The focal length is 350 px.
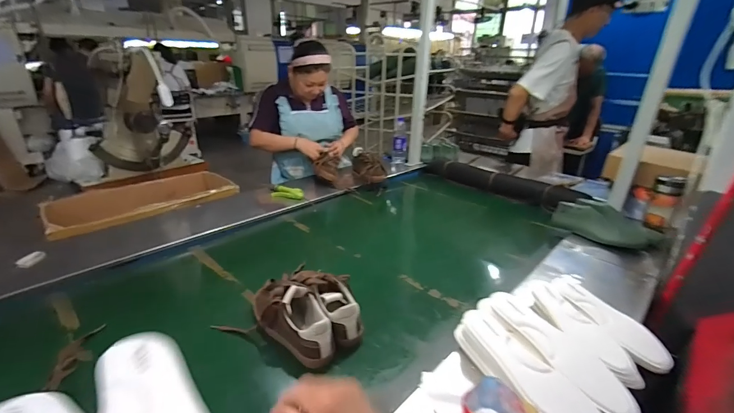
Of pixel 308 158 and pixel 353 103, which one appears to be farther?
pixel 353 103

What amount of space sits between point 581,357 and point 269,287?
1.987 feet

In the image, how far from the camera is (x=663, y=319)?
2.834 feet

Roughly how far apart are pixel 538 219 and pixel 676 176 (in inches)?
18.15

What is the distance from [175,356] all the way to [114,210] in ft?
4.287

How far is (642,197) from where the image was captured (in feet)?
3.882

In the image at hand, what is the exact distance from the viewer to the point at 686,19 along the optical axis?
1.053 m

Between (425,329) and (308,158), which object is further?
(308,158)

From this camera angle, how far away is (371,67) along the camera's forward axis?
2136 mm

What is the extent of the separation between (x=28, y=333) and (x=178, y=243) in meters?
0.380

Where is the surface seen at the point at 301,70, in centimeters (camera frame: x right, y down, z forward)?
(-29.1, -60.7, 157.1)

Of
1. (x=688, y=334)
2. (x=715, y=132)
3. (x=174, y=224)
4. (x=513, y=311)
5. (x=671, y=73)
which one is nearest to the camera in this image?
(x=513, y=311)

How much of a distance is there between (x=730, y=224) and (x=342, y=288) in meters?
0.900

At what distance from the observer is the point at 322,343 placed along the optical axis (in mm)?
630

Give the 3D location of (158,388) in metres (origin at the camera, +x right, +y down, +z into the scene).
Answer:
(-0.185, 0.161, 0.312)

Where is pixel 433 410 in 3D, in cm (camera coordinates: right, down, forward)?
(10.2, 31.4, 54.2)

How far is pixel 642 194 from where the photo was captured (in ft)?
3.860

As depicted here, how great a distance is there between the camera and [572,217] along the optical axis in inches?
45.44

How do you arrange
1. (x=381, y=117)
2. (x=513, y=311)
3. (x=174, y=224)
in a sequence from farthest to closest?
1. (x=381, y=117)
2. (x=174, y=224)
3. (x=513, y=311)

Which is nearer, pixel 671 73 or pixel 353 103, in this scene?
pixel 671 73

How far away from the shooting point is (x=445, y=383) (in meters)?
0.584

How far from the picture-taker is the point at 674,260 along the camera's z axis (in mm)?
880

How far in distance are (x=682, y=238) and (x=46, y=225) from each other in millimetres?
1757
